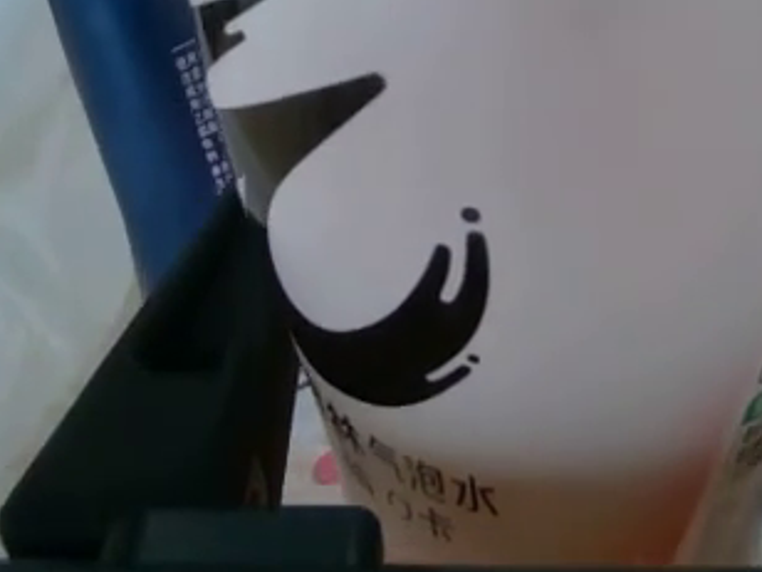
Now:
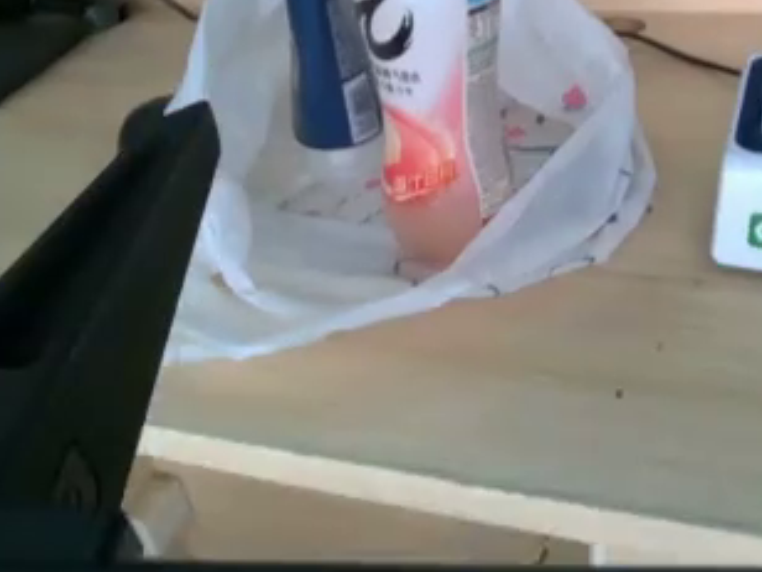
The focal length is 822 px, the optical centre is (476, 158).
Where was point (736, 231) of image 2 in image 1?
out of view
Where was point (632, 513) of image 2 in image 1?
out of view
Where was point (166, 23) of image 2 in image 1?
hidden
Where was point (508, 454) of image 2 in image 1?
out of view
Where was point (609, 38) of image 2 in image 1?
out of view
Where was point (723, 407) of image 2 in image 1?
out of view
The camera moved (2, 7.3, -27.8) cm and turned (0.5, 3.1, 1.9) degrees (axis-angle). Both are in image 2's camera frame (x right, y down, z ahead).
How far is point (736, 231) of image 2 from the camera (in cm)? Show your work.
In image 1: out of view, so can't triangulate
Depth by eye ≈ 38.3 cm
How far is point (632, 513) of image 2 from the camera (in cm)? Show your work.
In image 1: out of view, so can't triangulate
Depth by eye ≈ 29.4 cm
